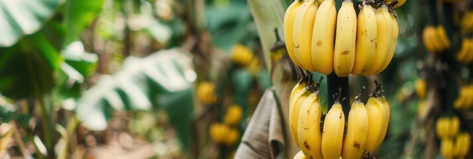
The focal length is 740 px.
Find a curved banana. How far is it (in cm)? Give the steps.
Pixel: (381, 40)
Endpoints: (376, 73), (387, 7)
Size in pixels = sqrt((387 - 376)^2 + (73 - 7)^2) = 67 px
Real size: about 13.3 cm
Distance = focal length * real size / size in pixels = 740 * 13.3 / 67 = 146.9 cm
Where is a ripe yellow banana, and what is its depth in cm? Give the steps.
Pixel: (375, 120)
Endpoints: (373, 152), (377, 85)
Size in pixels = sqrt((377 - 373)^2 + (152 - 85)^2) = 67 px
Real size: about 13.7 cm
Distance = focal length * real size / size in pixels = 740 * 13.7 / 67 = 151.3 cm
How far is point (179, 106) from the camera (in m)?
3.101
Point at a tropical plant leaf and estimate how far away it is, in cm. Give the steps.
Pixel: (144, 91)
Endpoints: (76, 107), (194, 78)
Size in pixels = sqrt((194 - 76)^2 + (107 - 78)^2) = 122 px
Real size: about 47.1 cm
Distance = focal length * real size / size in pixels = 740 * 47.1 / 122 = 285.7 cm
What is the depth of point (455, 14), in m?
2.399
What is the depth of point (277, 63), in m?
1.824
